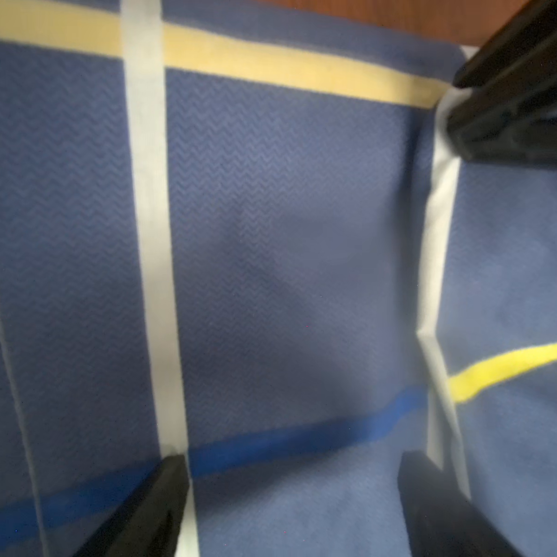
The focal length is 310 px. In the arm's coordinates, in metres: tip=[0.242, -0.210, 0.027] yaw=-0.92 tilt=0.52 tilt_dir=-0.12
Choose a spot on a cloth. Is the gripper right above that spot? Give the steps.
Cloth: at (186, 246)
Spot straight below the gripper: (283, 433)
Gap right in the image: about -0.030 m
Gap up in the image: about 0.060 m
Image right, in the arm's axes = (cos(yaw), sin(yaw)) = (cos(-0.92), sin(-0.92)) = (0.606, -0.796)
Image up, in the arm's axes = (-sin(yaw), cos(yaw)) = (0.796, 0.606)
Move = gap right * image right + gap up * image up = -0.030 * (0.606, -0.796) + 0.060 * (0.796, 0.606) = (0.030, 0.060) m
Target = tip + move = (0.242, -0.210) + (0.030, 0.060) = (0.272, -0.150) m
Distance to move = sqrt(0.030^2 + 0.060^2) = 0.067 m
Lined up (within 0.02 m)? 0.067 >= 0.02, so no
